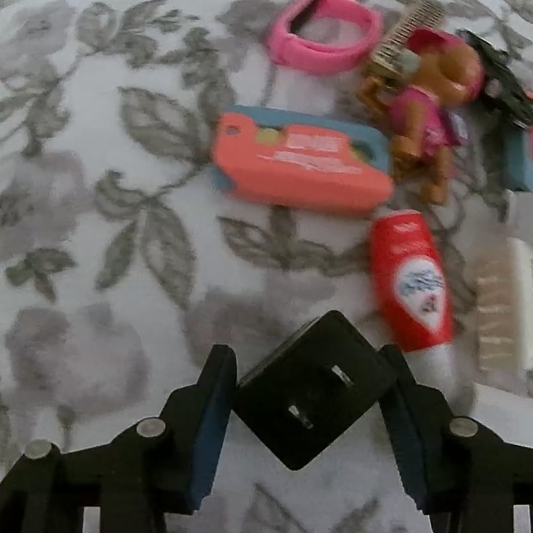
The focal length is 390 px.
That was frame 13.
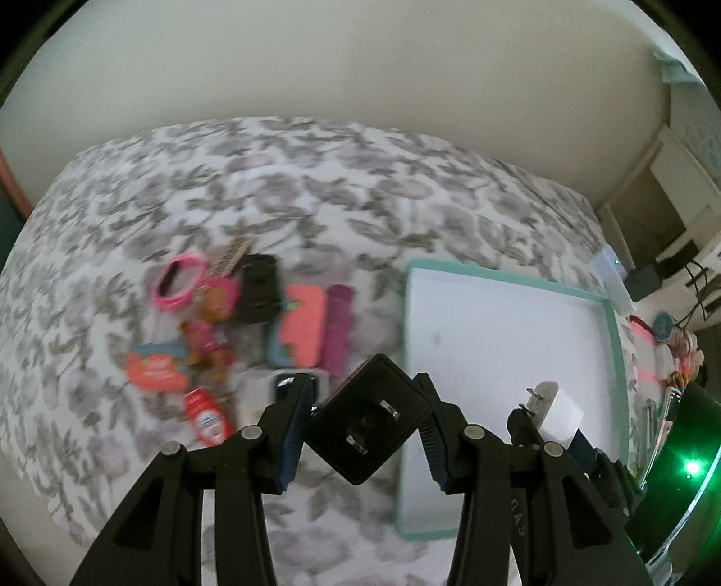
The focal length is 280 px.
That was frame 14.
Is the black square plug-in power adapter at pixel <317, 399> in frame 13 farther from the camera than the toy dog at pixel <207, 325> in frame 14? No.
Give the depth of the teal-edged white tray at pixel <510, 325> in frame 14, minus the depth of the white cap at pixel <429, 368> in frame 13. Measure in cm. 11.6 centimeters.
